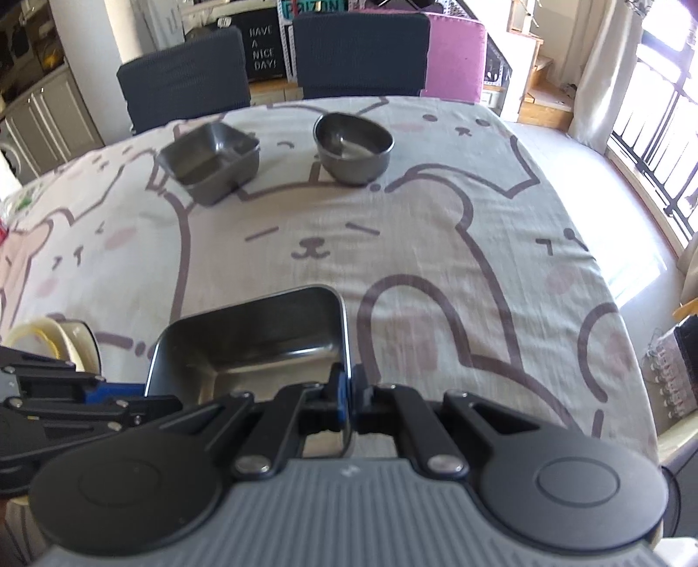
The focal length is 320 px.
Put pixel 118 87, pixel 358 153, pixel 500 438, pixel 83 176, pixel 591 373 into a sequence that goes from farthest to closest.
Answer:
pixel 118 87 > pixel 83 176 > pixel 358 153 > pixel 591 373 > pixel 500 438

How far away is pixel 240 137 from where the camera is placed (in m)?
0.358

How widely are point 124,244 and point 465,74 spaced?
187.4cm

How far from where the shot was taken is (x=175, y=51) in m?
0.599

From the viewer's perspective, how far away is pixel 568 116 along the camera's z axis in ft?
5.854

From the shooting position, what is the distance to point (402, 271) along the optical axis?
29.1cm

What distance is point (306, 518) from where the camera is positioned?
4.3cm

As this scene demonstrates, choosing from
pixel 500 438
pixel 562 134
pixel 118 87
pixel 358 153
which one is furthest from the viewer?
pixel 562 134

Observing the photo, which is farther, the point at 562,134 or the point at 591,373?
the point at 562,134

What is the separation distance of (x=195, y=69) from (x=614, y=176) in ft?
8.472

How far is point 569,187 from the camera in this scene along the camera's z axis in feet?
5.067

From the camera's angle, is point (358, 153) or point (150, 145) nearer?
point (358, 153)

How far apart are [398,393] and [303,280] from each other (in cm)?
20.7

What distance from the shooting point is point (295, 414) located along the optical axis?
7.9cm

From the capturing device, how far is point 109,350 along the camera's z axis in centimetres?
25.3

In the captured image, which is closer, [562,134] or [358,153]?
[358,153]

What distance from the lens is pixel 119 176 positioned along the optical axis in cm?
40.6

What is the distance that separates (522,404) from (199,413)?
0.776 feet

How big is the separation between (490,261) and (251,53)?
6.618 feet

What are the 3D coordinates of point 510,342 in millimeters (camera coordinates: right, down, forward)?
(137, 39, 250)

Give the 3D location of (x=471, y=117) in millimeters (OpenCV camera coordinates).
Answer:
(201, -295, 449)

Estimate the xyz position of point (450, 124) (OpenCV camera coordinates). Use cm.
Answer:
(15.7, -26.6, 43.4)

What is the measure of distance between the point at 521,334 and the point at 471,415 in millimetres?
215
